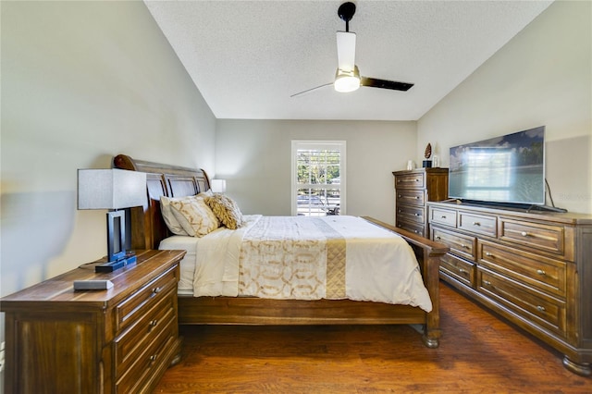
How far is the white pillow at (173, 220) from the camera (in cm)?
189.7
